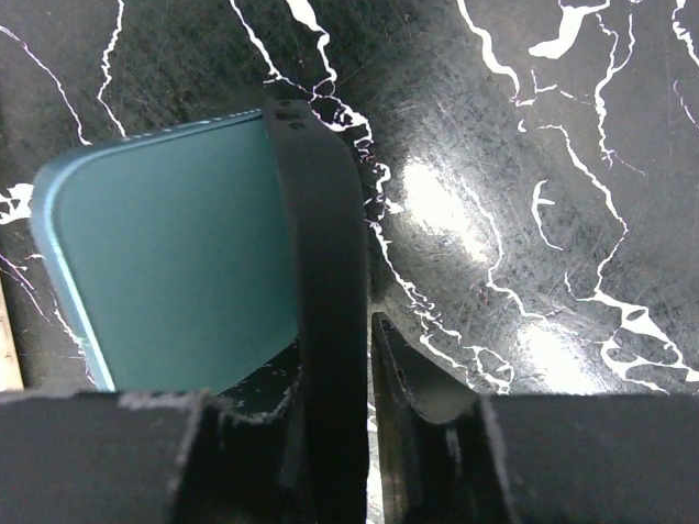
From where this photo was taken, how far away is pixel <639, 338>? 0.167 metres
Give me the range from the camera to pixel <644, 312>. 0.161 metres
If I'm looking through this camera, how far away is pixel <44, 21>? 0.114 metres
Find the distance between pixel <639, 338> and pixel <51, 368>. 0.233 metres
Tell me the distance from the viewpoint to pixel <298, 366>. 0.096 metres
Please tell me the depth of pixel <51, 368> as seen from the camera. 0.169 metres
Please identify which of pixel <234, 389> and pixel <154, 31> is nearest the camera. pixel <234, 389>
